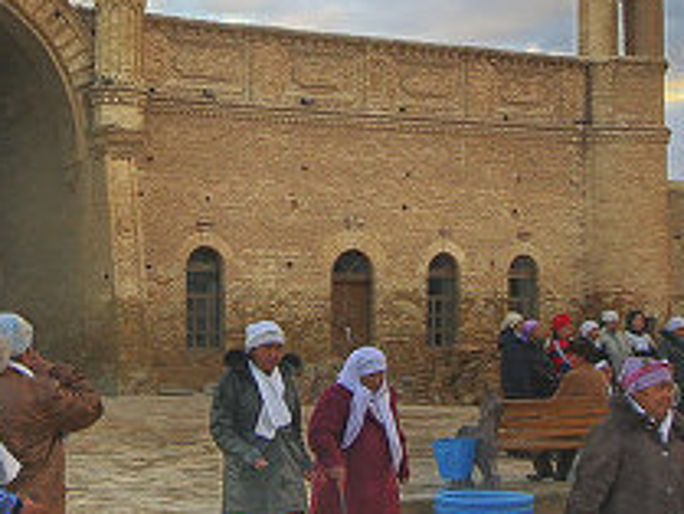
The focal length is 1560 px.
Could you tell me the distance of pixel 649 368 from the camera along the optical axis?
6.20 meters

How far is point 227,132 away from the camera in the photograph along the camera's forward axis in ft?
85.7

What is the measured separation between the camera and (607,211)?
30.3 meters

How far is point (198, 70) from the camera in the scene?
25.9 meters

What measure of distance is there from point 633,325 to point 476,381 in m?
7.20

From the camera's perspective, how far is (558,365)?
16.9 metres

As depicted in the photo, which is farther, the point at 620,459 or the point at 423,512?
the point at 423,512

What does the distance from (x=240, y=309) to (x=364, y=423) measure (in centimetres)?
1796

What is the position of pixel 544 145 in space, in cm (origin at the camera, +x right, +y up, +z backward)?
(383, 212, -2990)

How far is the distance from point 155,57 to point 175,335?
458cm

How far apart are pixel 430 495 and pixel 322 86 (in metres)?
15.2

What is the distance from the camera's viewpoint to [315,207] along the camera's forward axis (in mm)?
27064

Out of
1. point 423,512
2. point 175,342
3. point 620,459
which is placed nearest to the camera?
point 620,459

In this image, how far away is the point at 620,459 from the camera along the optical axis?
616cm

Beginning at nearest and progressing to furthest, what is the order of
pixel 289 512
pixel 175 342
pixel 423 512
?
1. pixel 289 512
2. pixel 423 512
3. pixel 175 342

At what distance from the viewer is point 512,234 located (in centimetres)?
2937

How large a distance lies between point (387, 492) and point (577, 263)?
22.5 m

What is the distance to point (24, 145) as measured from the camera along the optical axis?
26.4 meters

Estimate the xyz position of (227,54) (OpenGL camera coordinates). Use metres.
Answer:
(-1.95, 3.44, -26.23)

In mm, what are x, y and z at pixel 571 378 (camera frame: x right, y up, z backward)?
(2016, -1067, -14041)

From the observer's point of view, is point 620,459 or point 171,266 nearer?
point 620,459

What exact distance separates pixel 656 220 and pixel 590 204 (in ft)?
4.21

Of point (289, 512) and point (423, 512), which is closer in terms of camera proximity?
point (289, 512)
